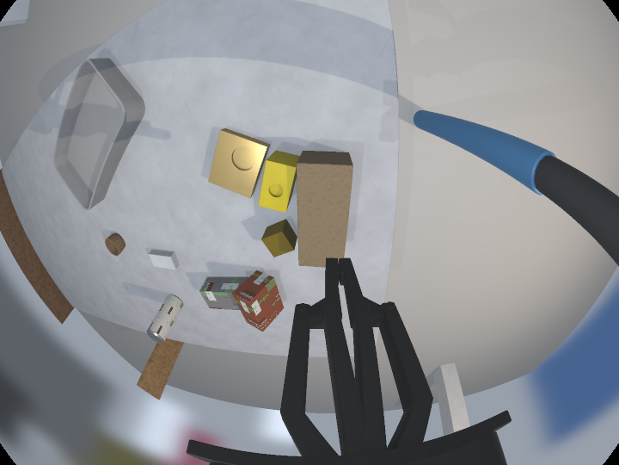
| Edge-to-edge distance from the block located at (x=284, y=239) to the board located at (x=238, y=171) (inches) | 2.5 |
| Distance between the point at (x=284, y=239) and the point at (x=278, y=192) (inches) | 3.4 |
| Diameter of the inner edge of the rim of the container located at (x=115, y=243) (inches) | 1.9 |
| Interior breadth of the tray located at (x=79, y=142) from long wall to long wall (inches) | 6.9 |
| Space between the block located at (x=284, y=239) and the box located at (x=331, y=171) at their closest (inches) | 0.4 |
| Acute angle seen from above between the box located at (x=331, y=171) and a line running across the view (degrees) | 90 |
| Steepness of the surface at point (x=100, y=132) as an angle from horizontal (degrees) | 0 |
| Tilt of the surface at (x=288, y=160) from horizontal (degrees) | 90 |
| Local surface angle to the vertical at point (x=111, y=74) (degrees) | 0 |
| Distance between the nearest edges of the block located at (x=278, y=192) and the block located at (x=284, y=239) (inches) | 1.7 |
